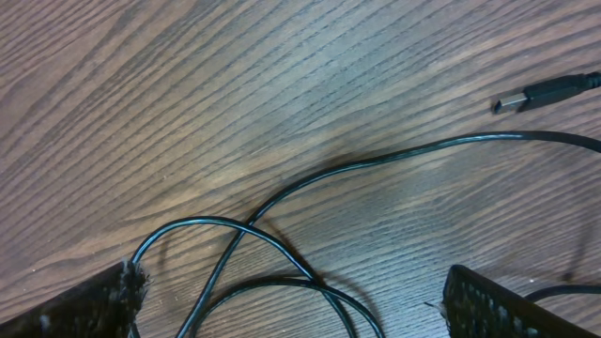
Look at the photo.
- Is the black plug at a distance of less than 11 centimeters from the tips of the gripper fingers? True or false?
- false
